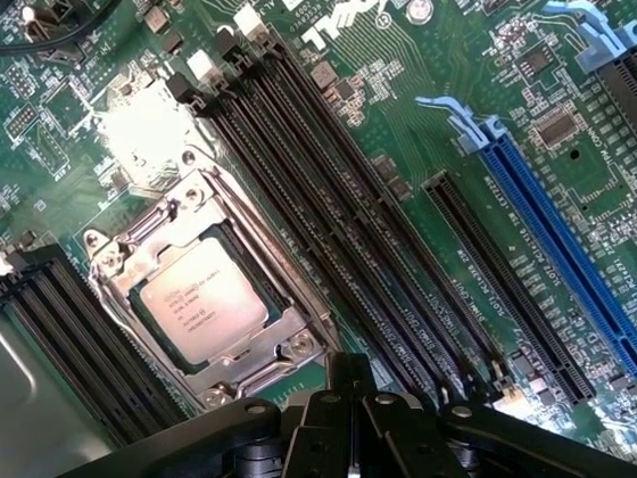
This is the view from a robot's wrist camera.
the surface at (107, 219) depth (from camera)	17.9 centimetres
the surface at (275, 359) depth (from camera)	17.0 centimetres
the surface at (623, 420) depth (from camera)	15.6 centimetres
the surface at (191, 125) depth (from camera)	16.5 centimetres
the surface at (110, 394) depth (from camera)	19.2 centimetres
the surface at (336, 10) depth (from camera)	14.8 centimetres
